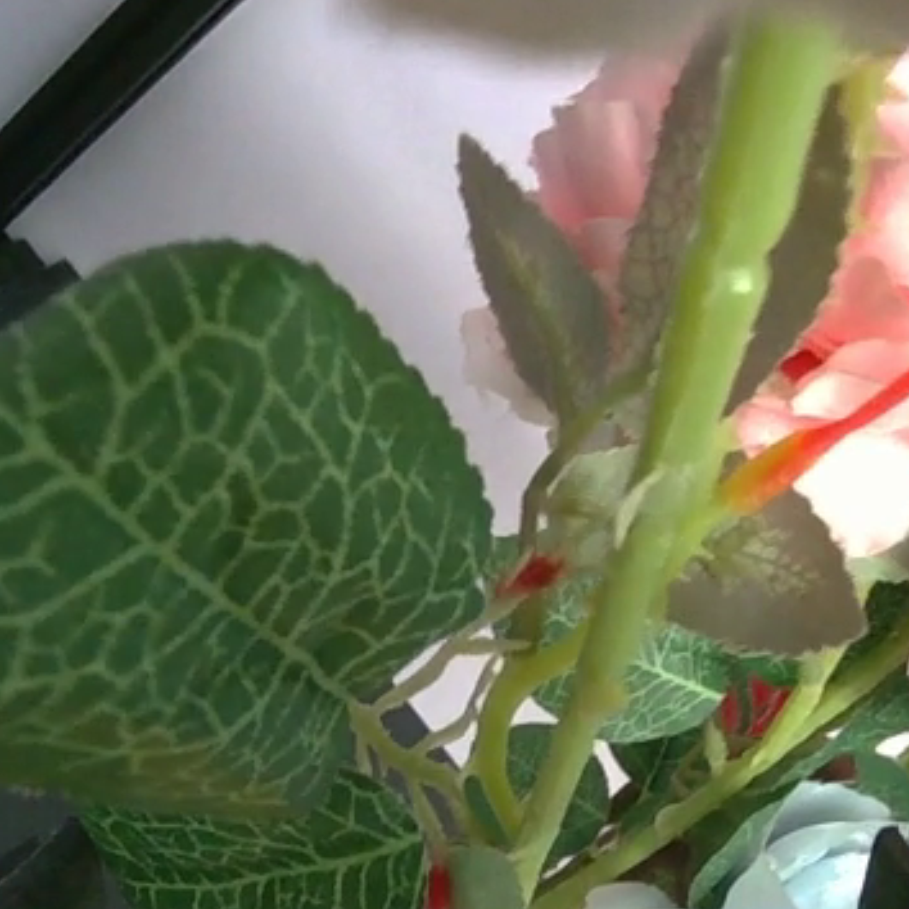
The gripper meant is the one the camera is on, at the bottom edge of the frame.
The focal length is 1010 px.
tell me up or down in the wrist image to point at the stem at [740, 227]
up
Which way should the end effector shift to line up with the stem at [740, 227], left or right?
right
